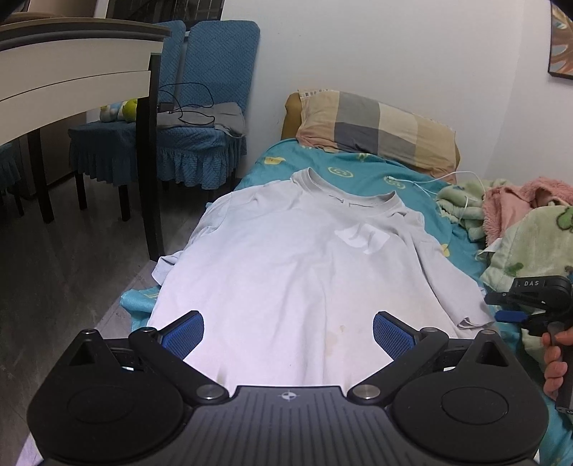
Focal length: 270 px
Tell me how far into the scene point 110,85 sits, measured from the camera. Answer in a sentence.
The range from the camera to point 110,85 is 39.1 cm.
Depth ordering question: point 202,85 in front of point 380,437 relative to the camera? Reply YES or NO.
NO
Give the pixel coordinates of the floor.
72,258
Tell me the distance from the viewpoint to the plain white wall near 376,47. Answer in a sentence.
The camera sees the plain white wall near 376,47 at a depth of 90.8 cm.
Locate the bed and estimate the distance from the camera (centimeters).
362,172, 77.0 cm
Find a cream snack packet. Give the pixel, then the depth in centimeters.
This image doesn't seem to have a cream snack packet in it.
